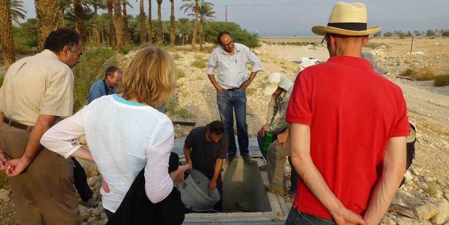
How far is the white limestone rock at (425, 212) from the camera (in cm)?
354.1
